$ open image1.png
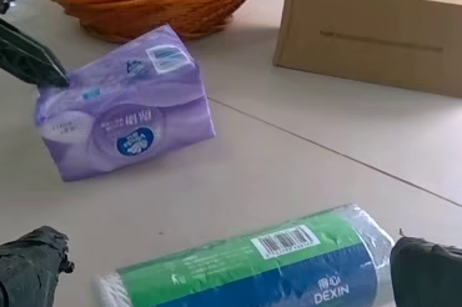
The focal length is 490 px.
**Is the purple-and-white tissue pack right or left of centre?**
left

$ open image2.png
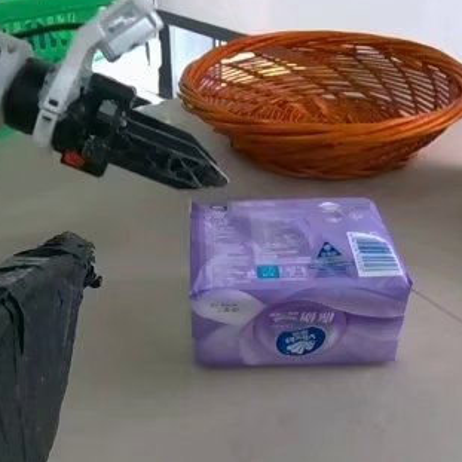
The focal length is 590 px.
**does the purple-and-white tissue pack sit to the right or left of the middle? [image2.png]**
right

